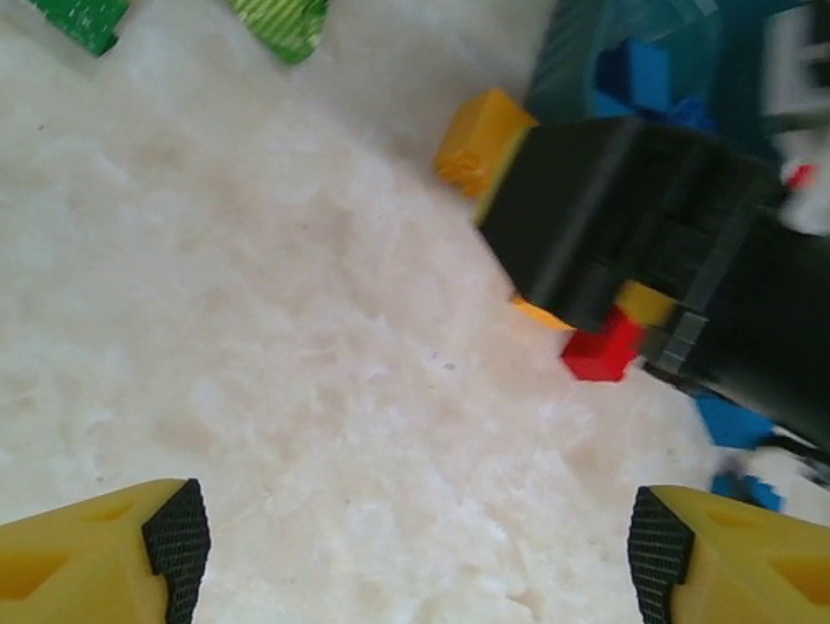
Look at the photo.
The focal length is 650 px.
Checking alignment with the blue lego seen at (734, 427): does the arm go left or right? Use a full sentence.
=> In the photo, the blue lego seen at (734, 427) is found to the right of the gripper.
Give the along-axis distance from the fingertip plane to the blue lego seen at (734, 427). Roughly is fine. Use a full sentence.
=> The axial distance from the jaws to the blue lego seen at (734, 427) is 10 in.
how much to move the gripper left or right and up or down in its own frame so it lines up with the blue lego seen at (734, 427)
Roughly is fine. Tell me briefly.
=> Go 8 in right and 8 in down.
